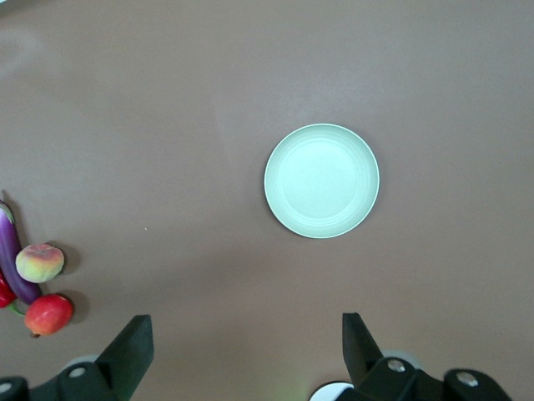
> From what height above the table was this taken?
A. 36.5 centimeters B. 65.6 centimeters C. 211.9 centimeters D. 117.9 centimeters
B.
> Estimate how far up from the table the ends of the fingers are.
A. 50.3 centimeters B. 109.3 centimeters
A.
